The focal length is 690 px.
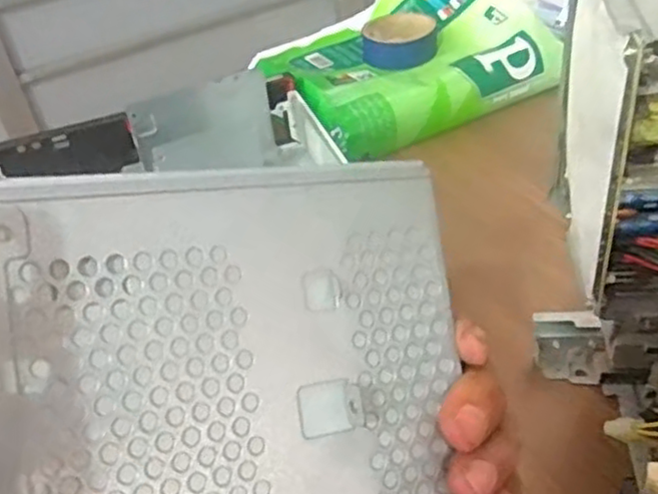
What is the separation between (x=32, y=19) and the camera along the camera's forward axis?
1.256 m

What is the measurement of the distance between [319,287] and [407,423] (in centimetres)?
4.9

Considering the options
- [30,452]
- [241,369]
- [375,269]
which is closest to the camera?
[30,452]

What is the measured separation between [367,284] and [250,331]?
0.040m

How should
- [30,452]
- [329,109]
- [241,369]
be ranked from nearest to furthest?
1. [30,452]
2. [241,369]
3. [329,109]

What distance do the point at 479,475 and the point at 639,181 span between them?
16.2cm

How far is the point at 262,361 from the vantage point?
0.630 feet

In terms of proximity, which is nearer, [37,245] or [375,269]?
[37,245]

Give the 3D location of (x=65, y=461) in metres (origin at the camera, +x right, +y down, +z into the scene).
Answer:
(-0.064, 0.052, 0.167)

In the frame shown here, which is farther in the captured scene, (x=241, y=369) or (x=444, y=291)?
(x=444, y=291)

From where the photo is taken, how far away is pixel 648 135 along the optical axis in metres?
0.286

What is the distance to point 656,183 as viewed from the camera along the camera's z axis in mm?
298

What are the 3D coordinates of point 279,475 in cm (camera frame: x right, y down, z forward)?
(-1.3, 6.3, 18.9)

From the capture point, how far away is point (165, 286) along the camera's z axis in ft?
0.603

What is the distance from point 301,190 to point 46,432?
0.308ft

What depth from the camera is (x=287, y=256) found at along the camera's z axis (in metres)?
0.200

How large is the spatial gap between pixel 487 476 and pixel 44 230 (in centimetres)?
14.2

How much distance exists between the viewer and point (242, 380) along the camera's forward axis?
0.189 meters

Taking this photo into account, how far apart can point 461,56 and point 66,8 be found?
0.823m

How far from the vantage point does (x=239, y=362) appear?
0.189 meters

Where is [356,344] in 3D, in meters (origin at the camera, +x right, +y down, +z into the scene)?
(0.008, 0.029, 0.205)

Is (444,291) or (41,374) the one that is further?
(444,291)

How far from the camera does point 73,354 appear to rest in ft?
0.562
